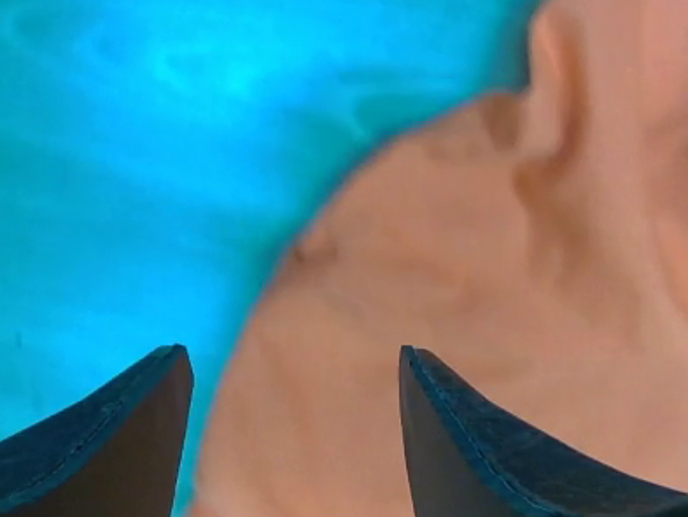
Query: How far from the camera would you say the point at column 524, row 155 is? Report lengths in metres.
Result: 0.230 m
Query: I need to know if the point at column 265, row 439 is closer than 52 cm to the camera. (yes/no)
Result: yes
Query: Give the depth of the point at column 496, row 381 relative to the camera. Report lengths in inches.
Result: 9.6 in
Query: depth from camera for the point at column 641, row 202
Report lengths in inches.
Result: 9.2 in
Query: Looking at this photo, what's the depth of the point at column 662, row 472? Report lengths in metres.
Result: 0.252 m
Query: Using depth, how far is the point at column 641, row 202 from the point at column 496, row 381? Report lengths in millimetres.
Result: 78 mm
